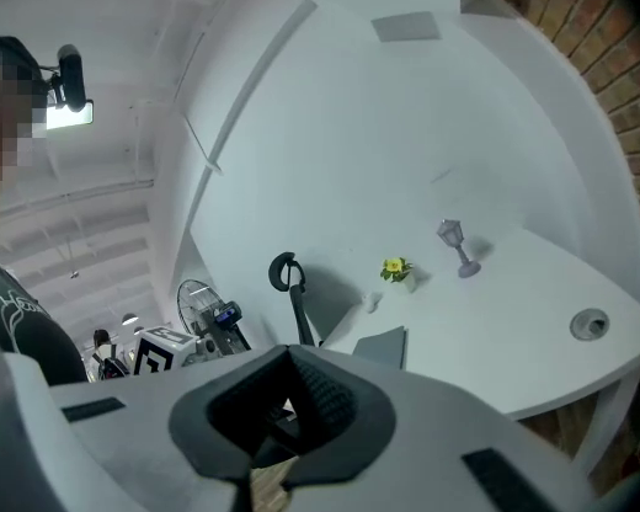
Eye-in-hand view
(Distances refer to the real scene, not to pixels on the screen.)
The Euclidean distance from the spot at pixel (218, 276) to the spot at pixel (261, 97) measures 154.7 centimeters.
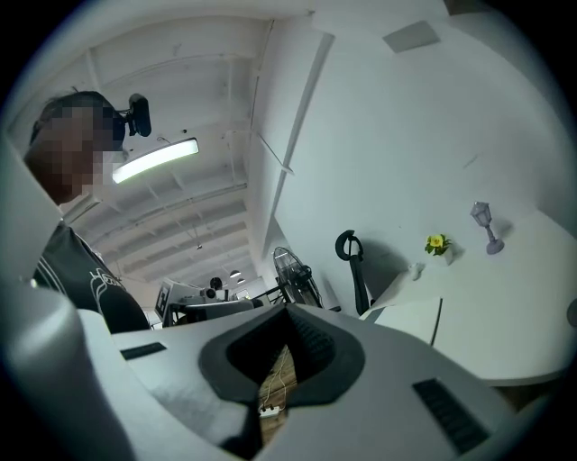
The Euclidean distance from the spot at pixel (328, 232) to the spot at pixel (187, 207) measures 317.5 centimeters.
